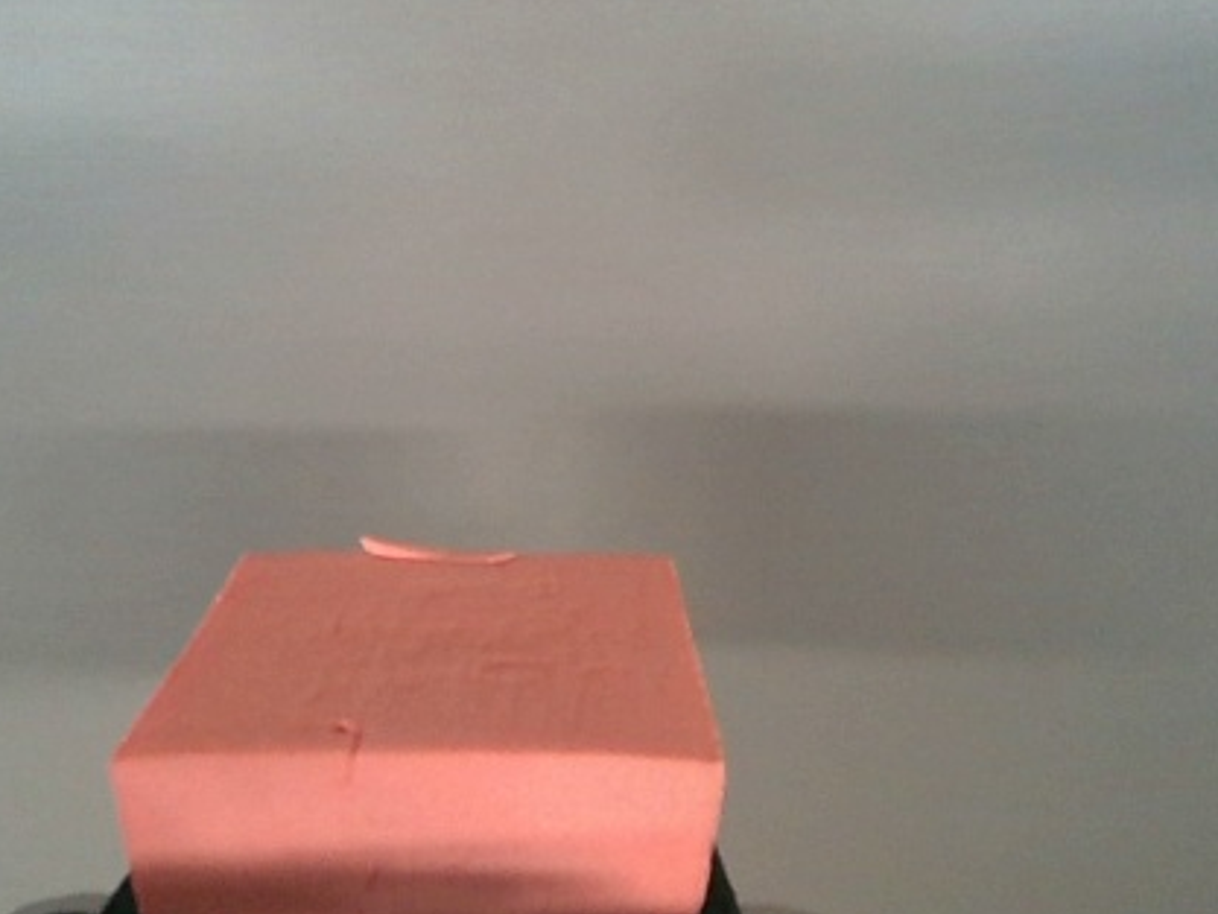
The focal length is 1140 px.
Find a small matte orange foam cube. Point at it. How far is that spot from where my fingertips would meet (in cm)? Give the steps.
Where the fingertips would meet: at (443, 881), depth ≈ 16.4 cm
Small matte orange foam cube: at (424, 778), depth ≈ 11.5 cm
Forward = object depth − fingertip depth = 11.5 − 16.4 = -4.9 cm
Right of the fingertips ≈ 0.1 cm
Down from the fingertips ≈ -2.9 cm
Total distance = √(forward² + right² + down²) = √((-4.9)² + 0.1² + (-2.9)²) = 5.7 cm
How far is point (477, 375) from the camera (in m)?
0.27
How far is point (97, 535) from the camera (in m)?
0.29
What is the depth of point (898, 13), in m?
0.23
